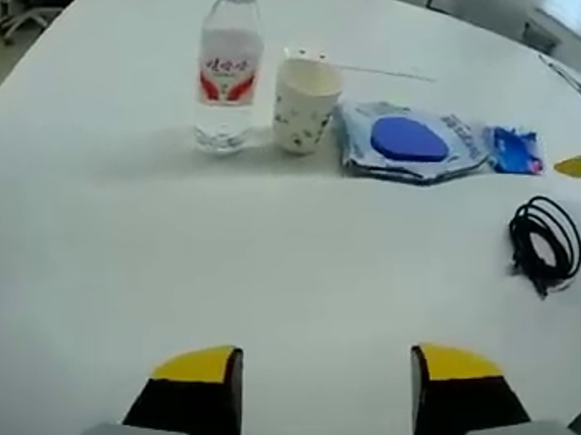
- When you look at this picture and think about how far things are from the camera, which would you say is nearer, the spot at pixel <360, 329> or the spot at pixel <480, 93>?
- the spot at pixel <360, 329>
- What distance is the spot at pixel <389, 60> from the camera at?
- 0.588 m
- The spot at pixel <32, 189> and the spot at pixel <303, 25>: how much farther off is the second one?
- 0.355 m
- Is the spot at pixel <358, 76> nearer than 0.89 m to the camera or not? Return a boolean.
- true
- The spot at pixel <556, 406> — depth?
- 0.213 m
